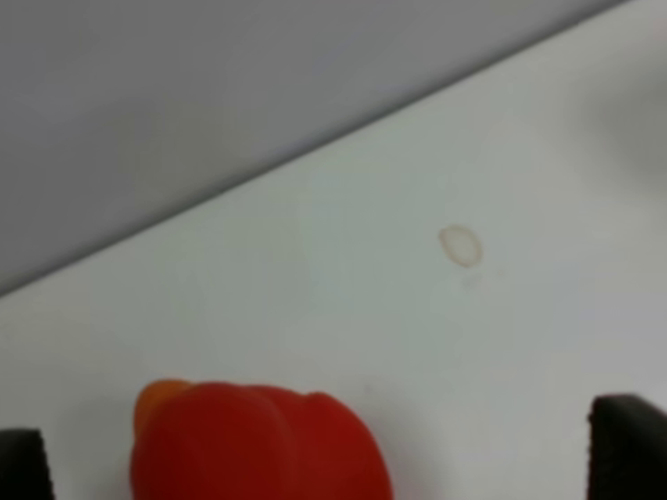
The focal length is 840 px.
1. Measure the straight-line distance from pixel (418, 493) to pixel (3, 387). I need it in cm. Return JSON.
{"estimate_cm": 9.3}
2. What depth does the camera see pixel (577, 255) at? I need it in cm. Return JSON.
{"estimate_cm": 20.5}
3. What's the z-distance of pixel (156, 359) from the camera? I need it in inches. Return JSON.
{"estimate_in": 7.5}
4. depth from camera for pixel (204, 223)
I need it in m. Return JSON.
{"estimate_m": 0.206}
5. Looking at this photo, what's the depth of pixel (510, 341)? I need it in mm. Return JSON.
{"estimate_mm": 194}
